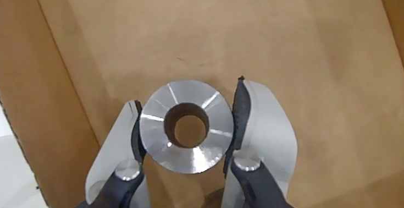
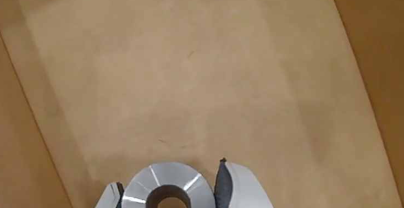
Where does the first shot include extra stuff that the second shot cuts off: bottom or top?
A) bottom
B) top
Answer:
A)
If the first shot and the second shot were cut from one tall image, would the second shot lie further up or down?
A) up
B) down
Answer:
A)
